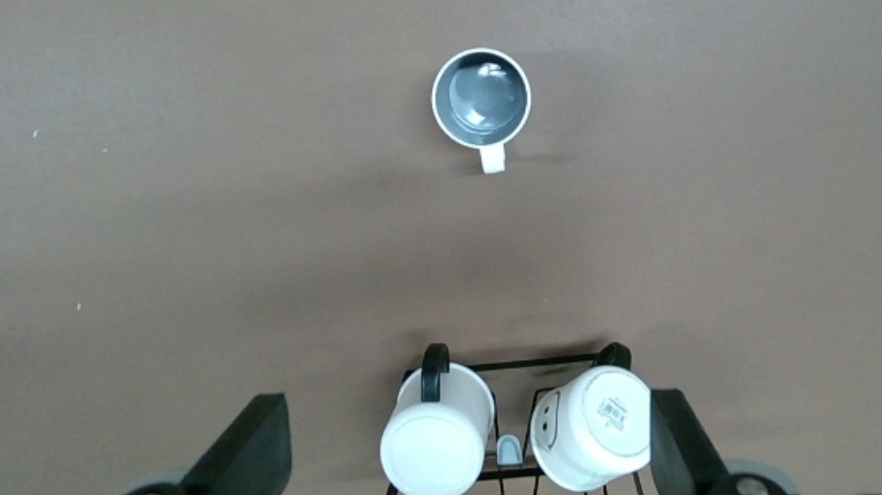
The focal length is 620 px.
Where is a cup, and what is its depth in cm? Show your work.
Location: (480, 89)
Edge pixels: (451, 138), (522, 70)
Size in pixels = √((522 - 451)² + (138 - 70)²) = 98 px
Physical size ≈ 8.9 cm
Distance from the camera = focal length × physical size / size in pixels = 620 × 8.9 / 98 = 56.3 cm
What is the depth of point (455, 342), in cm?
64.2
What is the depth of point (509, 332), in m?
0.639
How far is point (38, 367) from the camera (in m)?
0.654
